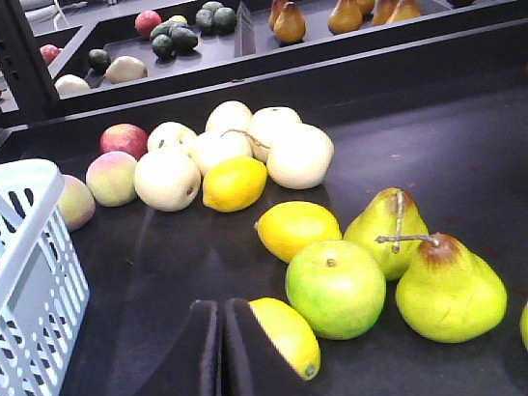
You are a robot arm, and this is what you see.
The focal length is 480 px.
> Reading the photo row by row from the top, which of the green apple located at (336, 282) or the red apple located at (125, 137) would you reach first?
the red apple
> Cutting away the image from the bottom up, is the lemon gone before the red apple located at (125, 137)?
yes
> To shrink the gap between the red apple located at (125, 137) and the lemon, which way in the picture should the red apple located at (125, 137) be slid, right or left?
right
> If the red apple located at (125, 137) were slid straight toward the green apple located at (336, 282), would it move right or left across the image?
right
